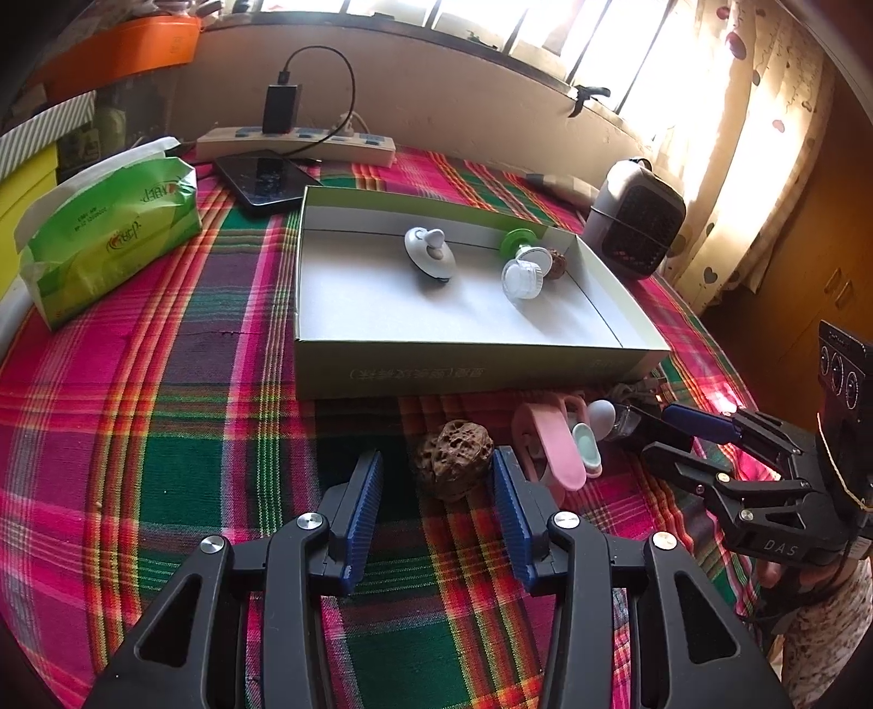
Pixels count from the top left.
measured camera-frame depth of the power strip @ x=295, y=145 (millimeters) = 300
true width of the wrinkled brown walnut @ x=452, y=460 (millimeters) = 26
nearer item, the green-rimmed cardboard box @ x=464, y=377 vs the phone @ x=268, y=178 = green-rimmed cardboard box
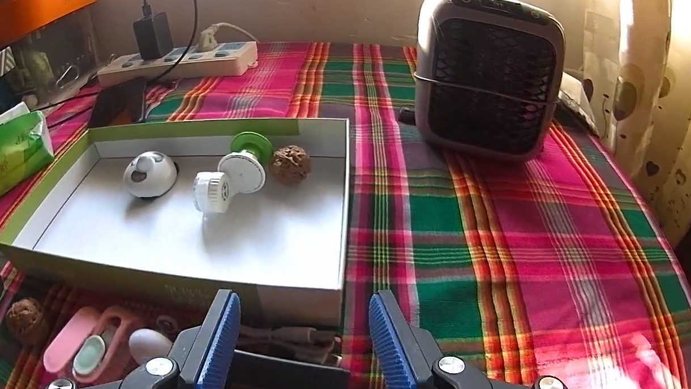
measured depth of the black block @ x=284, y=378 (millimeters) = 131
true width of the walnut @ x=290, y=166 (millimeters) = 28
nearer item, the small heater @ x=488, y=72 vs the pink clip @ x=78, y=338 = pink clip
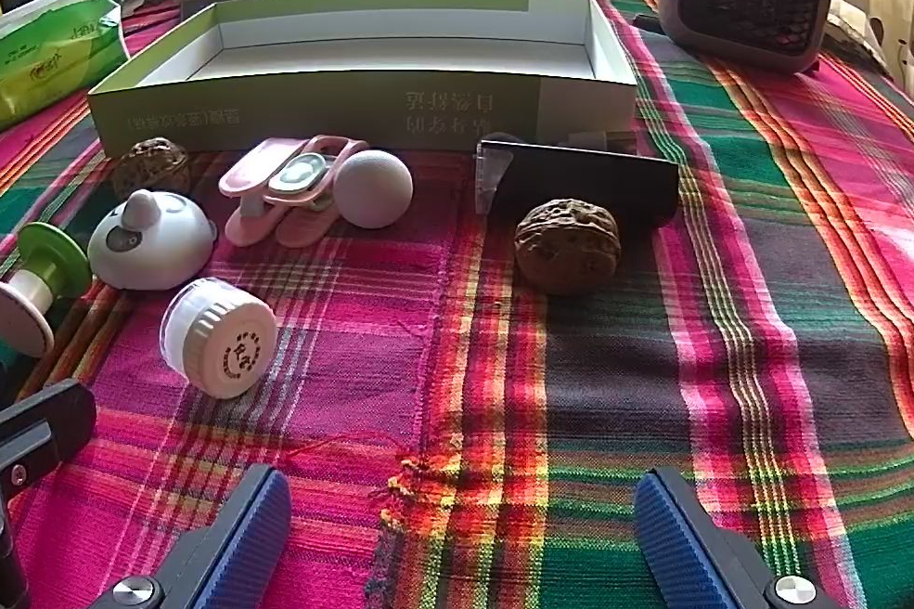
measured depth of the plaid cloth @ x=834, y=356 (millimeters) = 145
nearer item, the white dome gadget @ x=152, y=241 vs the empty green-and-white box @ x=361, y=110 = white dome gadget
